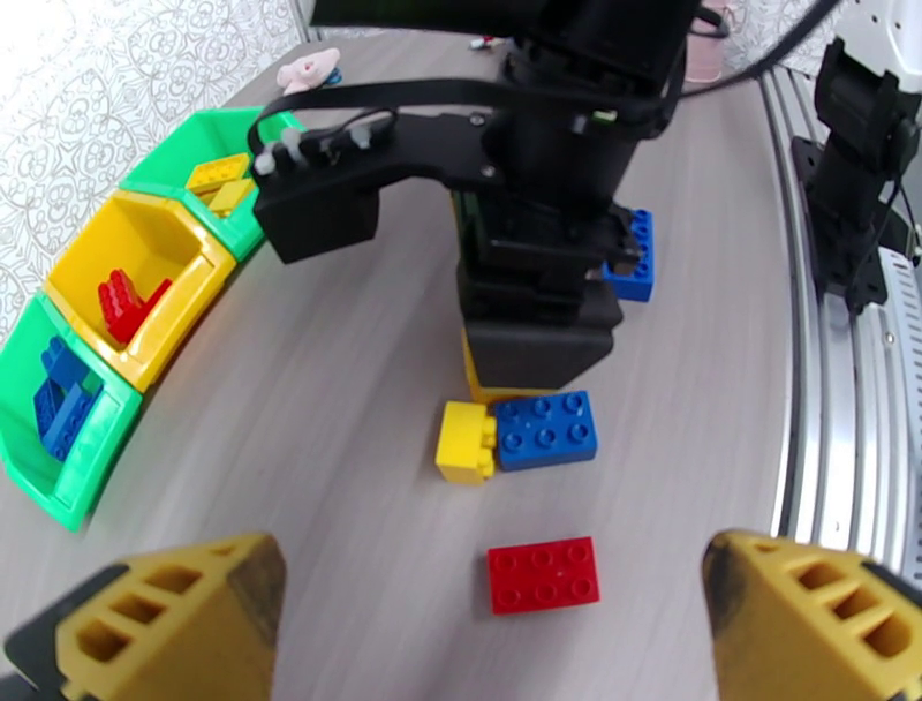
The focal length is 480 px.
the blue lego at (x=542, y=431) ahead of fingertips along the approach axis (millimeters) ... 122
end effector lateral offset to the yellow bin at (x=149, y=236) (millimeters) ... 311 to the left
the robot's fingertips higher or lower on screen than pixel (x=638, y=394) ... lower
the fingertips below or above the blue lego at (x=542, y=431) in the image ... below
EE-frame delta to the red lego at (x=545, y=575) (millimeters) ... 26 to the right, then 98 down, then 63 forward
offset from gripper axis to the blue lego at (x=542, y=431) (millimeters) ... 27 to the right, then 61 down
